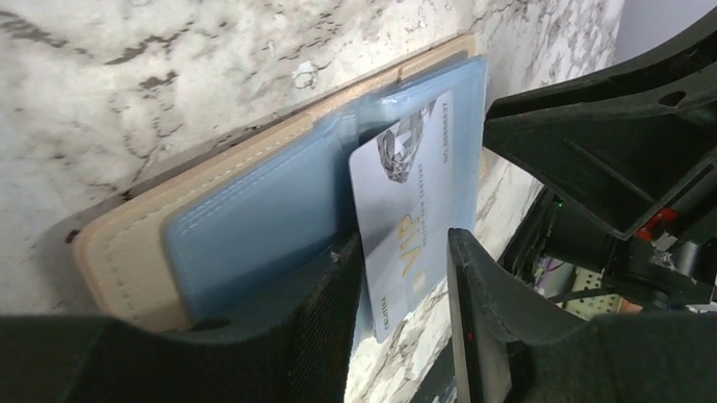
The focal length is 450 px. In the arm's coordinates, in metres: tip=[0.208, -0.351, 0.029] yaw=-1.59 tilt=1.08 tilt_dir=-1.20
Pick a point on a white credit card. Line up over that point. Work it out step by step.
White credit card: at (402, 162)
Spot straight below the gripper: (388, 232)
Error right in the image ≈ 0.009 m
Error up in the image ≈ 0.022 m
Image right, in the arm's axes = (cos(yaw), sin(yaw)) = (cos(-1.59), sin(-1.59)) = (-0.019, -1.000)
Image up, in the arm's axes = (-sin(yaw), cos(yaw)) = (1.000, -0.019)
Move = error right × image right + error up × image up = 0.009 × (-0.019, -1.000) + 0.022 × (1.000, -0.019) = (0.022, -0.009) m
Goal = tip + move = (0.208, -0.351) + (0.022, -0.009) = (0.230, -0.360) m
Distance to move = √(0.022² + (-0.009)²) = 0.024 m
Lined up before moving (within 0.02 m)? 0.024 ≥ 0.02, so no
